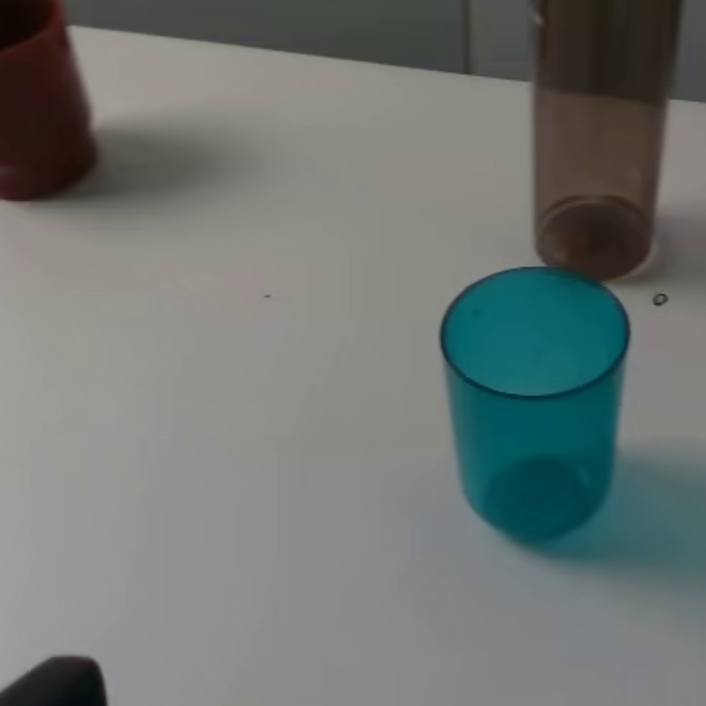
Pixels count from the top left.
1. The teal cup length? Round it.
11 cm
2. The teal cup: how wide? Round it.
6 cm
3. Find the distance between the bottle and the camera. Round it.
51 cm
4. Tell me how far into the scene the teal cup sits, measured from the camera. Round it.
38 cm
